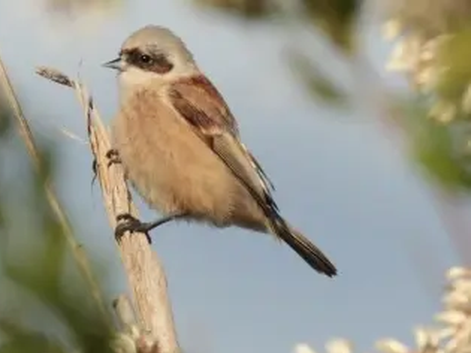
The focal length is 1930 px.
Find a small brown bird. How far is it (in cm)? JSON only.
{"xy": [190, 145], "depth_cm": 61.0}
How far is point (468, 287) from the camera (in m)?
0.323
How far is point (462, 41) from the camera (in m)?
0.279
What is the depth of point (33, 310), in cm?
26.6
